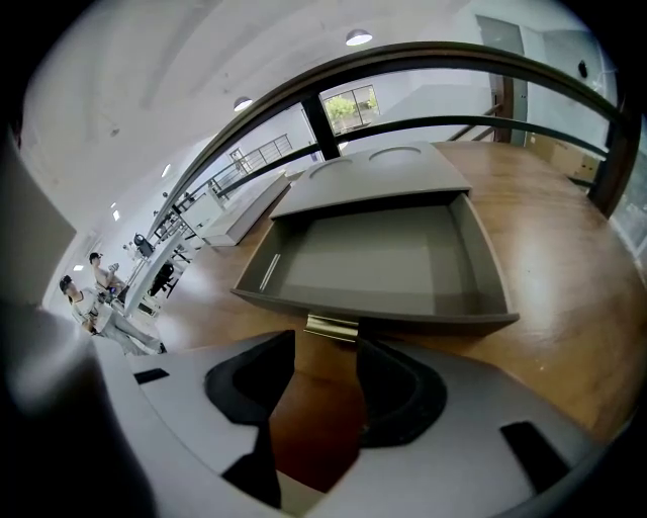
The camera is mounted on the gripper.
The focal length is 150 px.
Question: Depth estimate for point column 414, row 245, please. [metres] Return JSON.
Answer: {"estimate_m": 0.126}

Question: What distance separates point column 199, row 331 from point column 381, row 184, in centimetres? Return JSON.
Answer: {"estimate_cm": 33.5}

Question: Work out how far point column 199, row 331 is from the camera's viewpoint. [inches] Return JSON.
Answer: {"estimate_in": 7.6}

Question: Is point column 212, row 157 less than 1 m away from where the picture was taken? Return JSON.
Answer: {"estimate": true}

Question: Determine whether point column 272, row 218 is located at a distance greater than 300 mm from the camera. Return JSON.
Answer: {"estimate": false}

